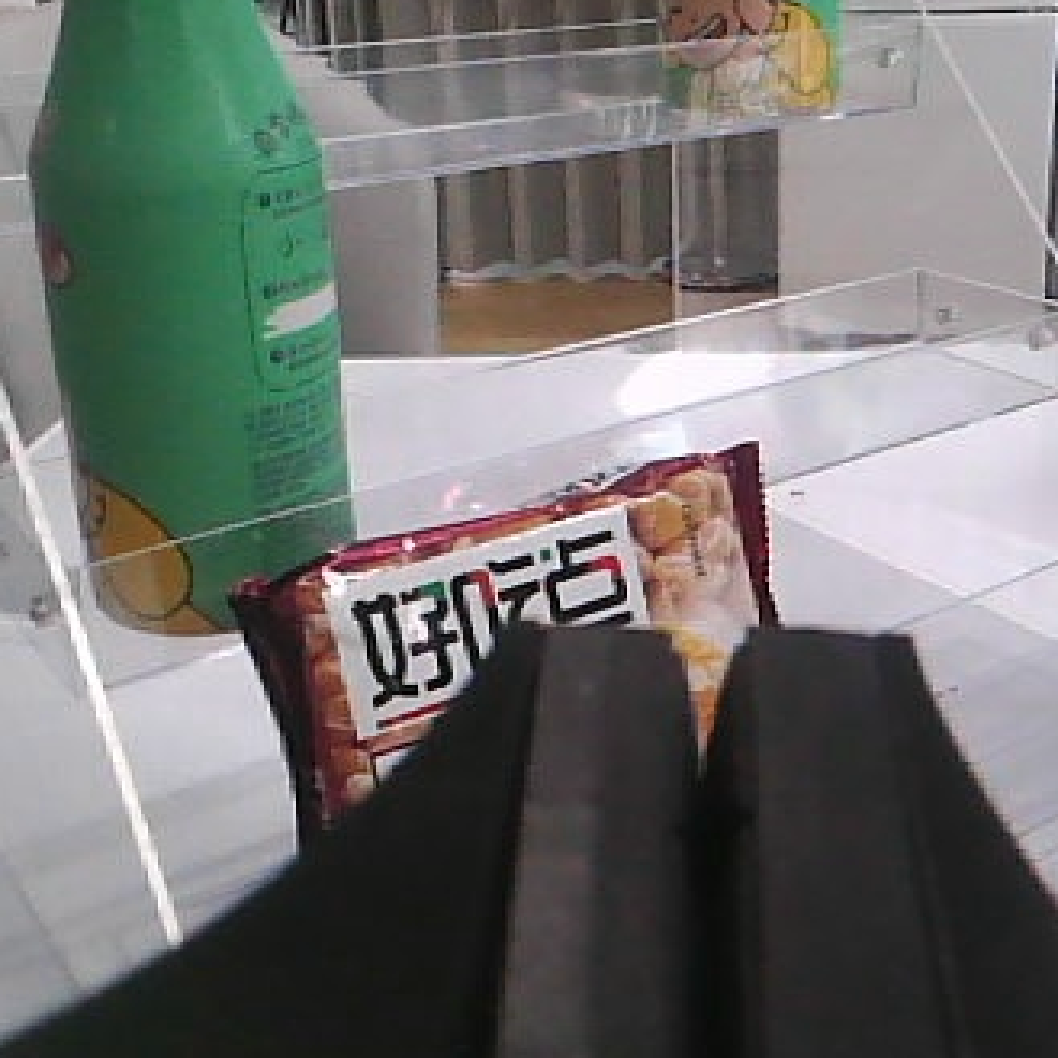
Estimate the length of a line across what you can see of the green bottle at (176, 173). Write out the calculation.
Actual size ≈ 6.5 cm
Opposite edges: (29, 192), (323, 156)
Size in the image = √((323 - 29)² + (192 - 156)²) = 296 px
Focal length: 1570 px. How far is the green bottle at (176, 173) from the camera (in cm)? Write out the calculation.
Distance from the camera = focal length · actual size / size in the image = 1570 · 6.5 / 296 = 34.5 cm
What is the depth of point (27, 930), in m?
0.437
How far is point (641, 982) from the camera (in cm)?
7.8
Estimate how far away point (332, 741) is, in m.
0.349
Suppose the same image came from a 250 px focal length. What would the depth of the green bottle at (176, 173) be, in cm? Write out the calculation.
Distance from the camera = focal length · actual size / size in the image = 250 · 6.5 / 296 = 5.5 cm
